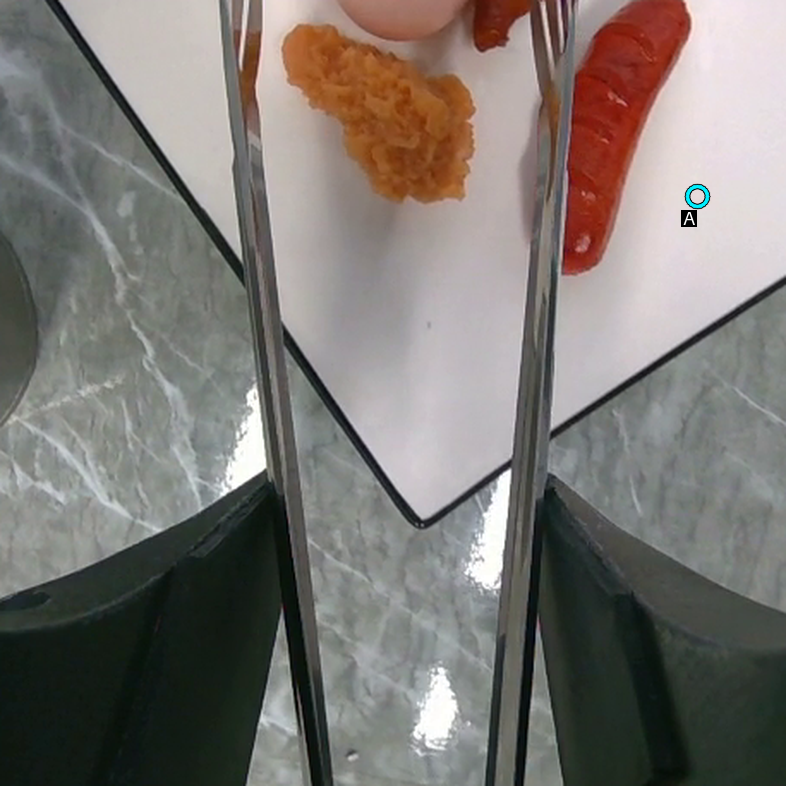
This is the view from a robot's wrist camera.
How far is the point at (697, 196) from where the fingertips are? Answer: 161 mm.
